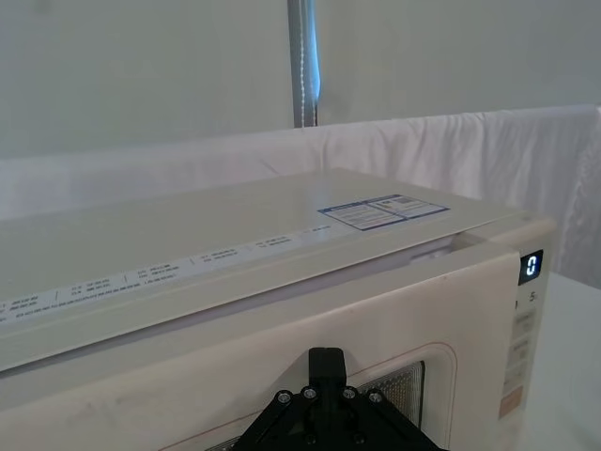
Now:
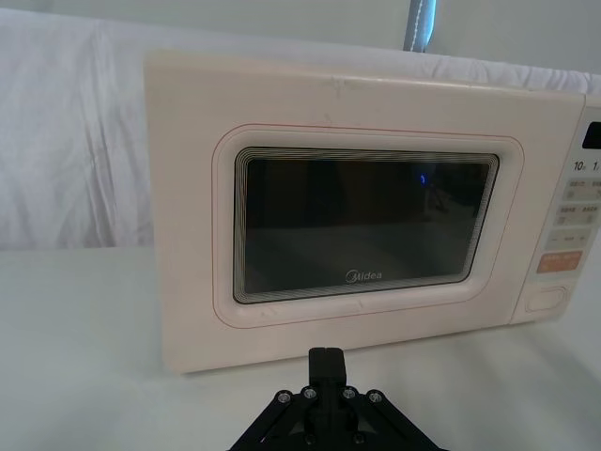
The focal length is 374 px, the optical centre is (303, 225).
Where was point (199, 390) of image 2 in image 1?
out of view
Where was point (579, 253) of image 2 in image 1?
[520, 388]
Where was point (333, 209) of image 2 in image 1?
out of view
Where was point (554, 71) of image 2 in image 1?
[449, 119]
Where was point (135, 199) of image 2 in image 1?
out of view
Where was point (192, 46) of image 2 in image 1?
[9, 186]
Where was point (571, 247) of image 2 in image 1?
[513, 386]
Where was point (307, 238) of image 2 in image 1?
out of view
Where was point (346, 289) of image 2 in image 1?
out of view
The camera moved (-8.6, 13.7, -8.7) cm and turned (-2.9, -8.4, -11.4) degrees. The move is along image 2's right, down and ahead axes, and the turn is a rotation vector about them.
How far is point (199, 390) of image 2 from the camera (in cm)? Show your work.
In image 1: out of view, so can't triangulate
Depth ≈ 30.9 cm
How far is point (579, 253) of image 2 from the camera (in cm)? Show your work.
In image 1: (520, 388)
Lens distortion: small
With the camera's turn undone = (520, 388) rotated by (2.9, 8.4, 11.4) degrees = (554, 428)
Parallax in y = 428 - 253 = 175 px
Pixels from centre = 428 - 225 = 203 px
Depth = (focal length * move down - pixels from centre * move ahead) / parallax = (374 * 13.7 - 203 * (-8.7)) / 175 = (5123.8 - (-1766.1)) / 175 = 6889.9 / 175 = 39.4 cm
